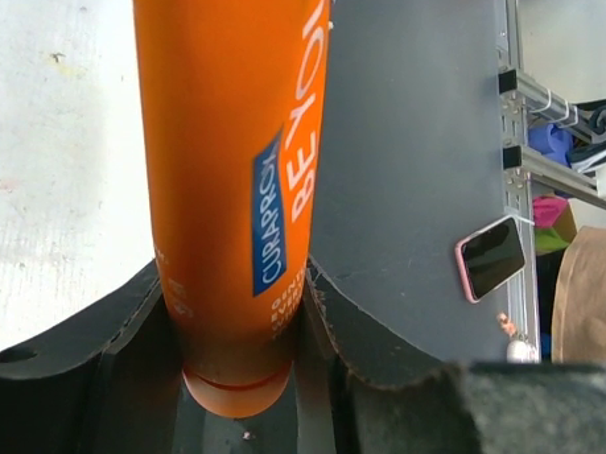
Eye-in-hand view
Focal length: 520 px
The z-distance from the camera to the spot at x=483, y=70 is 769 mm.
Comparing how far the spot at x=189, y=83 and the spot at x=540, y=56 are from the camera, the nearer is the spot at x=189, y=83.
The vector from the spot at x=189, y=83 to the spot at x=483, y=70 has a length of 784 mm.
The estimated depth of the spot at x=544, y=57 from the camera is 2165 mm.
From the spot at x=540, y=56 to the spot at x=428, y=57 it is 1771 mm.
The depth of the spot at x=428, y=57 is 674 mm.
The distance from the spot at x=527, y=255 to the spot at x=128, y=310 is 779 mm.
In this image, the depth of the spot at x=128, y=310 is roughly 90 mm.
